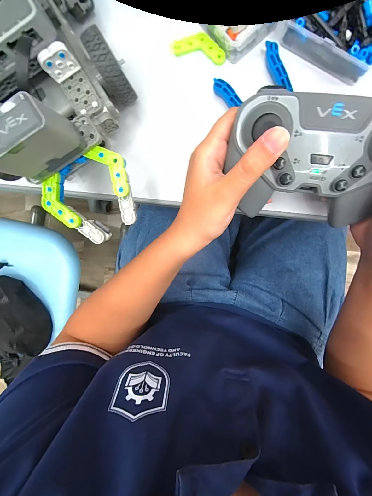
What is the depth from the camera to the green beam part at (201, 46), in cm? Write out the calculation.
Edge pixels: (170, 44), (225, 55)
Physical size across the view: about 5.8 cm
Size in pixels = sqrt((225 - 170)^2 + (55 - 44)^2) = 56 px
Focal length: about 220 px
Depth = focal length * physical size / size in pixels = 220 * 5.8 / 56 = 22.8 cm
